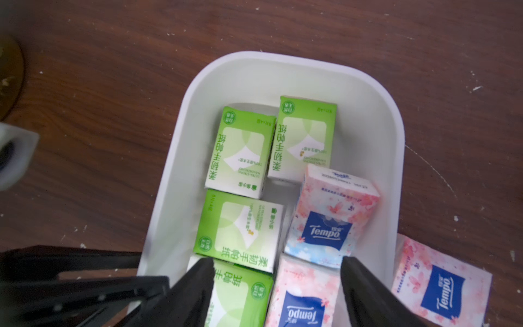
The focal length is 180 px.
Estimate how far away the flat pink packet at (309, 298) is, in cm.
14.1
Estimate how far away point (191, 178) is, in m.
0.163
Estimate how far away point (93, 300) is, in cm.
9.6
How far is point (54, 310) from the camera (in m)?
0.085
